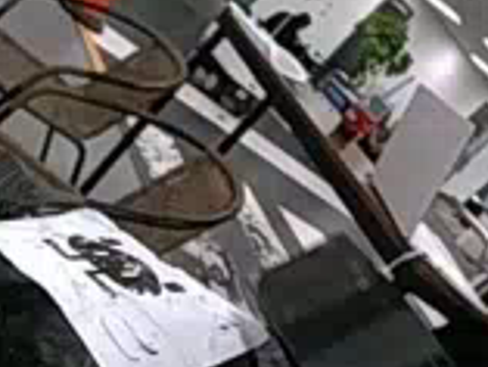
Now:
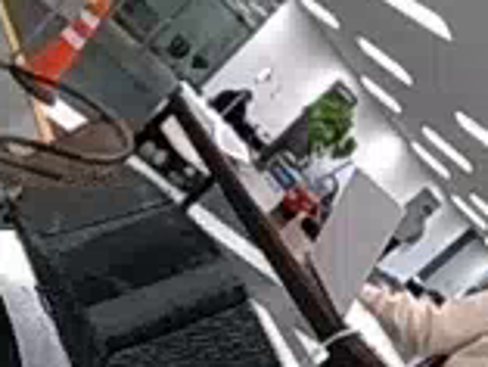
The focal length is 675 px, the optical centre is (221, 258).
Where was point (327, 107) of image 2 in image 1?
[381, 21]
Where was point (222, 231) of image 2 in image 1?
[278, 157]
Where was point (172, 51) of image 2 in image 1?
out of view
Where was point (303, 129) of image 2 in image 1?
[355, 45]
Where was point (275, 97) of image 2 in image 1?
[325, 14]
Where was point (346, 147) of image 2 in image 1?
[402, 63]
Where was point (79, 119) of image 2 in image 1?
[129, 47]
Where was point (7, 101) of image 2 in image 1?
[57, 30]
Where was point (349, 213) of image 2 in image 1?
[413, 131]
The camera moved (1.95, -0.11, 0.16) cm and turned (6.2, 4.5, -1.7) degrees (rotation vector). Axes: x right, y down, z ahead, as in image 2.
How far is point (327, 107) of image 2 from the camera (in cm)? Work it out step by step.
In image 1: (381, 21)
Lens distortion: small
Without the rotation = (381, 21) rotated by (-6.2, -4.5, 1.7) degrees = (327, 107)
Parallax in x = 327 - 327 = 0 px, too small to triangulate
Estimated depth ≈ 894.6 cm
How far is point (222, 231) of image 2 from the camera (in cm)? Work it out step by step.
In image 1: (278, 157)
Lens distortion: small
Without the rotation = (278, 157) rotated by (-6.2, -4.5, 1.7) degrees = (226, 232)
Parallax in x = 226 - 222 = 4 px, too small to triangulate
Estimated depth ≈ 622.0 cm
